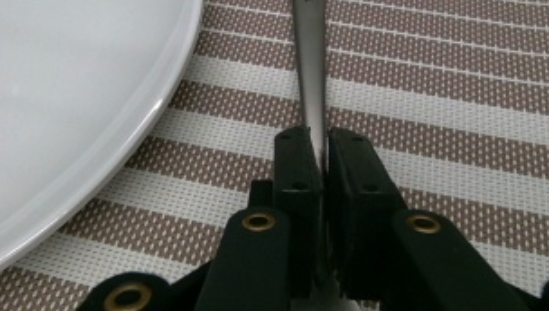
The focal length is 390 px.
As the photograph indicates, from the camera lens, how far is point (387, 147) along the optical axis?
119 mm

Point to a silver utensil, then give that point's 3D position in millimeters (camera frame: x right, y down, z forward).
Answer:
(306,26), at (11, -45, 134)

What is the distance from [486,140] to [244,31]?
0.089m

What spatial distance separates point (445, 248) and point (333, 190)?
0.095 feet

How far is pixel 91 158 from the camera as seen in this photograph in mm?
101

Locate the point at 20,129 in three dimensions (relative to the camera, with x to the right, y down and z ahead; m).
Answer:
(-0.078, -0.008, 0.122)

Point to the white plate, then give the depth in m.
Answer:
(13, 80), 0.130 m

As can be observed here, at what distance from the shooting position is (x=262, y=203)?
0.082 meters

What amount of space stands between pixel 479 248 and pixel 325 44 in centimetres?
8.1

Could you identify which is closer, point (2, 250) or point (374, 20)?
point (2, 250)

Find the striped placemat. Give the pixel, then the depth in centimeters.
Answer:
(465, 53), 13.3 centimeters

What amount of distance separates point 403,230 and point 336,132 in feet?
0.110

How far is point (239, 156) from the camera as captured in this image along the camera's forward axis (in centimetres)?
12.0

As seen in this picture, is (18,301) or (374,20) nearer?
(18,301)

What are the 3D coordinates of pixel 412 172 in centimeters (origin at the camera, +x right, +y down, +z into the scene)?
(4.1, 0.5, 11.5)

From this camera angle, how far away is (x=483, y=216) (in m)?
0.109

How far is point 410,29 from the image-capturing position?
139 mm

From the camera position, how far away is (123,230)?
0.112 m

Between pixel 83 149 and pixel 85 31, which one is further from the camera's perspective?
pixel 85 31

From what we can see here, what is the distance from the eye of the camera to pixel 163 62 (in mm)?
113
